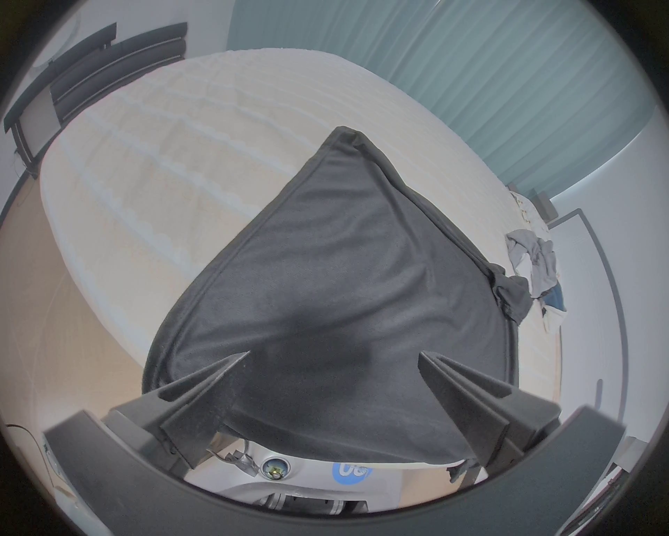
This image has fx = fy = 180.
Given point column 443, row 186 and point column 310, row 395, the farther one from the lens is point column 443, row 186.
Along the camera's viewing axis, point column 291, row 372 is 13.2 cm out.
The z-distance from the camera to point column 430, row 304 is 21.4 cm.
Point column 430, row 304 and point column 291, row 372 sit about 18.3 cm from each other.
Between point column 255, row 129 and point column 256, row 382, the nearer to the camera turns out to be point column 256, row 382.
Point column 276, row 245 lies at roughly 16.5 cm from the camera.
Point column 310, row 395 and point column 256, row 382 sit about 4.5 cm from each other.
